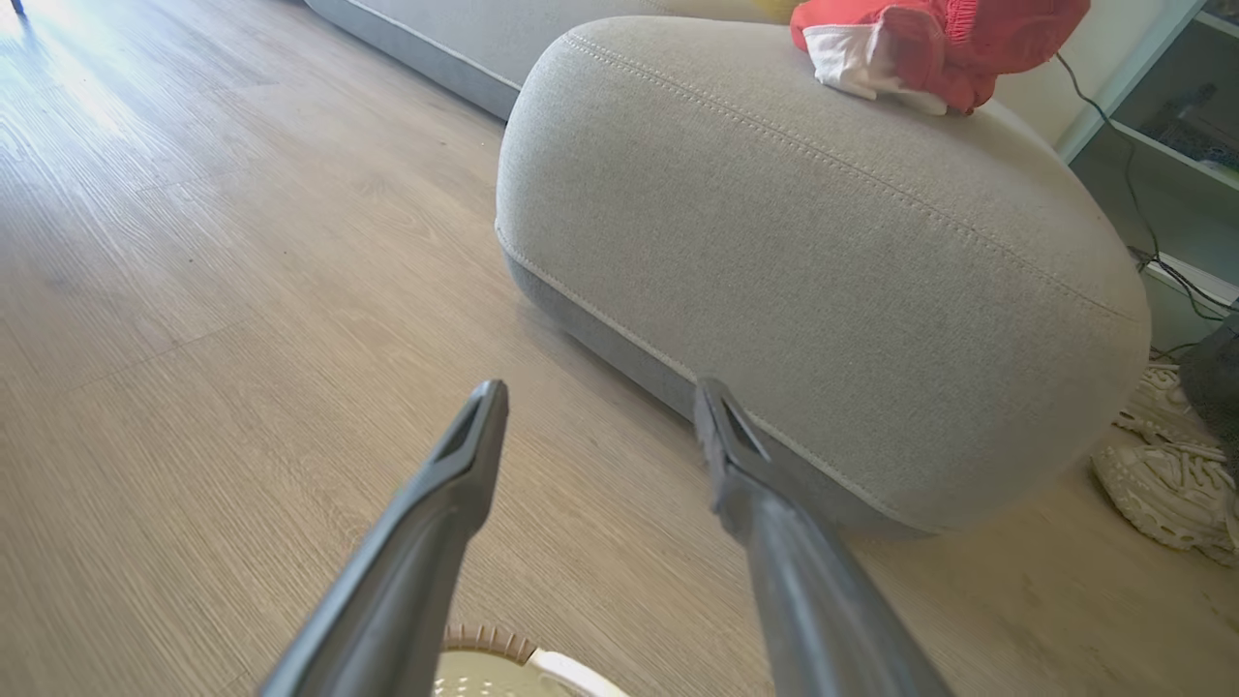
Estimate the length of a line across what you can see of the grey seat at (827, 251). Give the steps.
Real span ≈ 53.3 cm
Edges: (540, 56), (1099, 436)
Apparent span = sqrt((1099 - 540)^2 + (436 - 56)^2) = 676 px
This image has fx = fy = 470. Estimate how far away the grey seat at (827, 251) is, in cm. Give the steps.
Distance from the camera = focal length * real span / apparent span = 470 * 53.3 / 676 = 37.1 cm
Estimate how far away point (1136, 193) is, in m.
1.246
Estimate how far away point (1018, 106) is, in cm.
125.4
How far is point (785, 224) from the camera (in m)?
0.349
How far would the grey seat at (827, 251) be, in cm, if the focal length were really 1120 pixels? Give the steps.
Distance from the camera = focal length * real span / apparent span = 1120 * 53.3 / 676 = 88.3 cm
